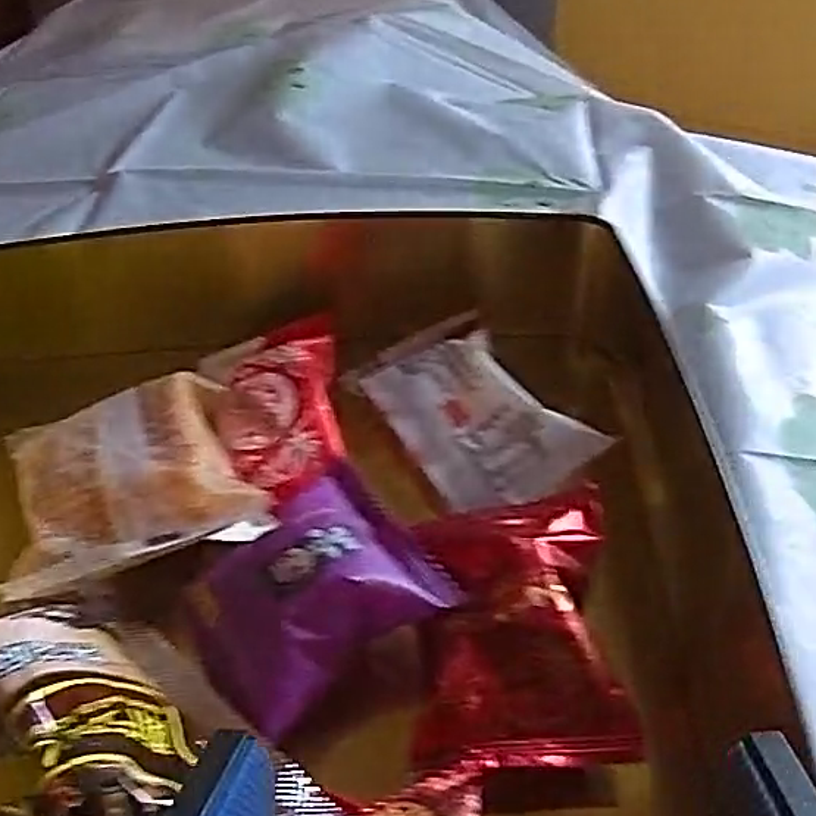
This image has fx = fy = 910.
In this picture, the purple packet near (291, 607) is positioned, with respect to the white packet near (480, 435), to the left.
Sliding the purple packet near (291, 607) over to the white packet near (480, 435) would move it in the image in this vertical direction: up.
